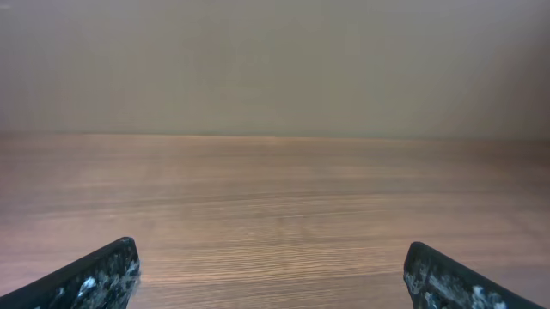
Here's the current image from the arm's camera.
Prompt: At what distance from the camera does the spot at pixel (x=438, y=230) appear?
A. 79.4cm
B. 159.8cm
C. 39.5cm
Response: C.

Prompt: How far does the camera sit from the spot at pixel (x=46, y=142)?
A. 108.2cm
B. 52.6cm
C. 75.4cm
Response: B.

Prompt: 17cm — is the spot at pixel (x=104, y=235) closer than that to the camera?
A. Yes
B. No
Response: B.

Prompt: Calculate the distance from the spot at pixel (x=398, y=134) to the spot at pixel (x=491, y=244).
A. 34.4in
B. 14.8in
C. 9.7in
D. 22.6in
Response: B.

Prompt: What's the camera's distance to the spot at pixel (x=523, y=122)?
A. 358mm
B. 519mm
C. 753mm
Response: C.

